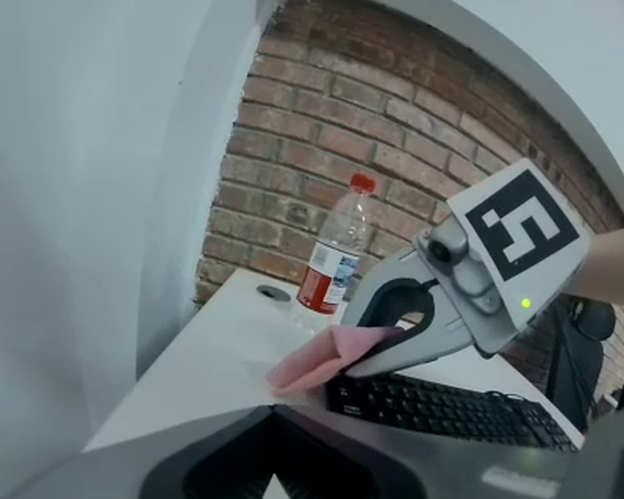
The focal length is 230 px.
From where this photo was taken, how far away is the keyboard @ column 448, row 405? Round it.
21 cm.
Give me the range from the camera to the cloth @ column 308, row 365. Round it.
16 cm.
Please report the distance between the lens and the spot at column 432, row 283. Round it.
18 cm.
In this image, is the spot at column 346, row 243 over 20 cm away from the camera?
Yep.
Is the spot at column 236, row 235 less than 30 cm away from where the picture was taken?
Nope.
